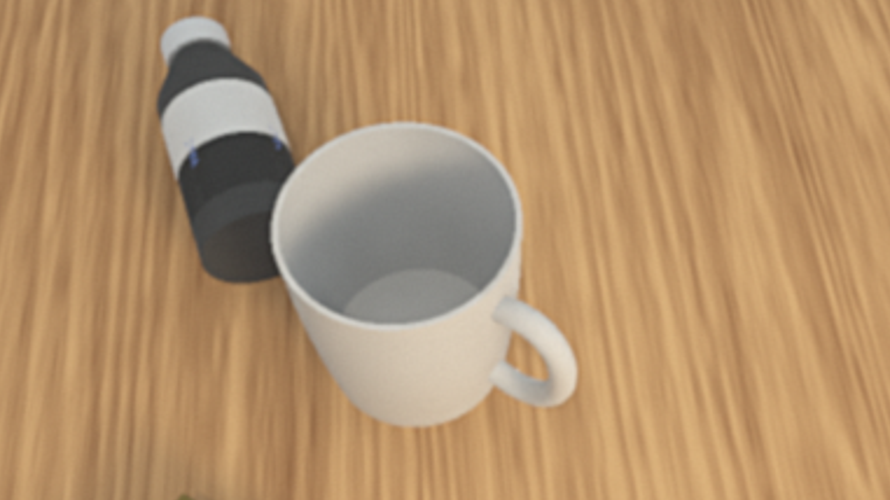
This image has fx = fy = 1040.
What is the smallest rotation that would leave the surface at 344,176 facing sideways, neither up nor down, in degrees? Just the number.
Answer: 1
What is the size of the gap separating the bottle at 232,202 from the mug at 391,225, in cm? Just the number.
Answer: 2
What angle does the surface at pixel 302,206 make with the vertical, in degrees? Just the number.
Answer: 1
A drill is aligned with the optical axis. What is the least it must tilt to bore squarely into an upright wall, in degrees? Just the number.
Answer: 58
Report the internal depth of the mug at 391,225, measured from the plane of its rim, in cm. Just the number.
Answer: 9
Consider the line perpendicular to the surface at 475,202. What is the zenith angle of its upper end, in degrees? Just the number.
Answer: 88
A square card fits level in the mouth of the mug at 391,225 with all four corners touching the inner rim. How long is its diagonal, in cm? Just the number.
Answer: 8
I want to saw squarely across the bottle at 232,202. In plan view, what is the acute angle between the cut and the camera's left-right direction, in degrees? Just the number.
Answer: 15
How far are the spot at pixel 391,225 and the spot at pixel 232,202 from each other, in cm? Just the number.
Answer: 6
